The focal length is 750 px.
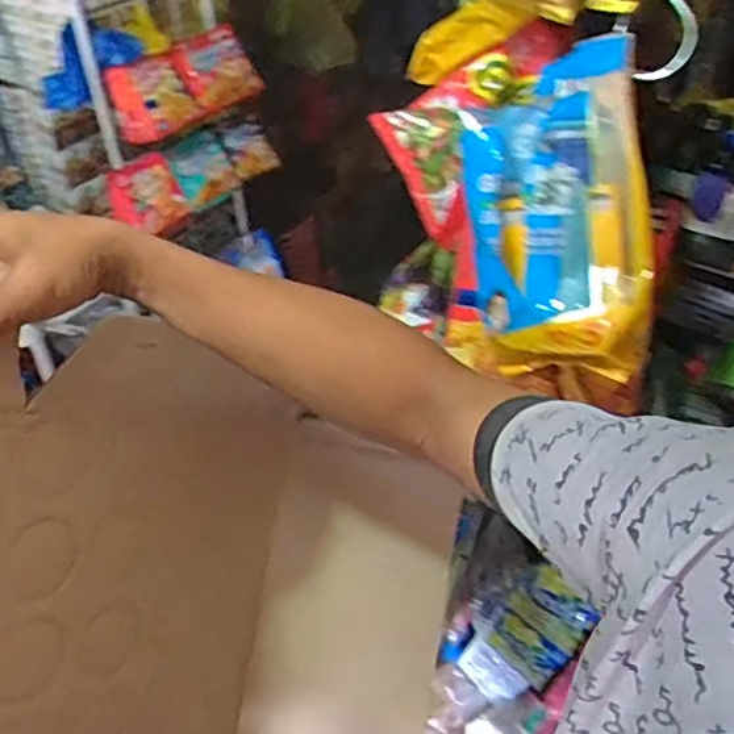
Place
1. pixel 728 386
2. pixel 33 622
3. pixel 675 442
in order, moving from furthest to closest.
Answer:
pixel 728 386
pixel 33 622
pixel 675 442

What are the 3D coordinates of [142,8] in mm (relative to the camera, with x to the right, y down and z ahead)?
(-389, -622, 1293)

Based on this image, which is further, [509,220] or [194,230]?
[194,230]

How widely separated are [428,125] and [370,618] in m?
0.435

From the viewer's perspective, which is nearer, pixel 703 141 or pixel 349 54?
pixel 703 141

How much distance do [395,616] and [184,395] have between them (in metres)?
0.291

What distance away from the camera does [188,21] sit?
1.359 metres

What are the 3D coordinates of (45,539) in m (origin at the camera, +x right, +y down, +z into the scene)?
(-0.209, 0.113, 0.485)

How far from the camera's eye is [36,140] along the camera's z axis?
1485mm

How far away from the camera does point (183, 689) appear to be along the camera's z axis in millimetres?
625

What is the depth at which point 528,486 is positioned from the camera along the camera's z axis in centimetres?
37.4

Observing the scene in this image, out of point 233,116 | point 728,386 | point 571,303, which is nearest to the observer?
point 571,303

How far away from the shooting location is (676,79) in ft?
1.651

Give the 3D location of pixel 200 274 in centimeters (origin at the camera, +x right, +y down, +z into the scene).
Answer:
(-10.0, -5.6, 45.0)

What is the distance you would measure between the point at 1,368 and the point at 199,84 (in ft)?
3.484

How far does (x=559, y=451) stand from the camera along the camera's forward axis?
0.366 meters

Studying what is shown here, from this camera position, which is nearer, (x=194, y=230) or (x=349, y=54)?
(x=194, y=230)

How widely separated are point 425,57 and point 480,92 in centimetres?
6.0

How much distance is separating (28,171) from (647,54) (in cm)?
137.6

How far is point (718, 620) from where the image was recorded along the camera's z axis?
0.265 metres

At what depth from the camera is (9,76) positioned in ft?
4.599

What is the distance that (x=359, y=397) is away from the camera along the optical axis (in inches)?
18.39

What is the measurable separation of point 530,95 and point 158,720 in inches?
22.74
